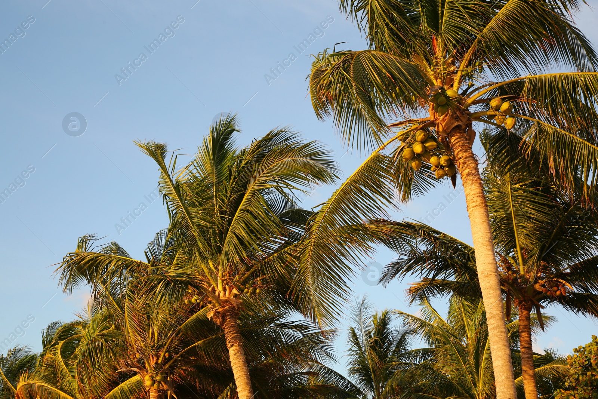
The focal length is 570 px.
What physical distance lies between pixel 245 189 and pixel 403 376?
8793 millimetres

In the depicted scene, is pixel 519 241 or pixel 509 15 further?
pixel 519 241

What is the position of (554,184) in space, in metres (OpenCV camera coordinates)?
(4.15, -0.24, 9.23)

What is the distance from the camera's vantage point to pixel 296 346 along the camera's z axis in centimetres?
1285

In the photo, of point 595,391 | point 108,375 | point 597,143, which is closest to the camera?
point 597,143

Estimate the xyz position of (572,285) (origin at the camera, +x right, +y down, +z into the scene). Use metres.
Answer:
(5.45, 1.70, 11.30)

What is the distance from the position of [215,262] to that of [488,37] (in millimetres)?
6056

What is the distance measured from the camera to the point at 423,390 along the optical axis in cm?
1748

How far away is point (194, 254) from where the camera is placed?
408 inches

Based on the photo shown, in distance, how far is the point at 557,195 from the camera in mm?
10492

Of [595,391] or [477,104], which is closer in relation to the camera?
[477,104]

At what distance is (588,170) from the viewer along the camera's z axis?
679 centimetres

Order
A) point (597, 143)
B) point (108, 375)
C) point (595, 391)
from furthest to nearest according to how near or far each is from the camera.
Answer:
point (108, 375)
point (595, 391)
point (597, 143)

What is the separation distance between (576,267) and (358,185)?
20.5 feet

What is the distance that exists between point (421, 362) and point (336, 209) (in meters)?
11.9

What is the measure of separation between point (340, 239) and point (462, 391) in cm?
1088

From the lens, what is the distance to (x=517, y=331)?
58.6ft

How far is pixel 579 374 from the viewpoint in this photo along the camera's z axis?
33.7 feet

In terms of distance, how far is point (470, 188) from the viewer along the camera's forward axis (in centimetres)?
671

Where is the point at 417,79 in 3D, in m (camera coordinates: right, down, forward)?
(1.34, -1.35, 6.43)

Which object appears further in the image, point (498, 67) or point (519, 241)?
point (519, 241)

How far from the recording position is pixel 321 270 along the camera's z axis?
7.55 meters

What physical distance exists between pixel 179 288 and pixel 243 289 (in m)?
1.53
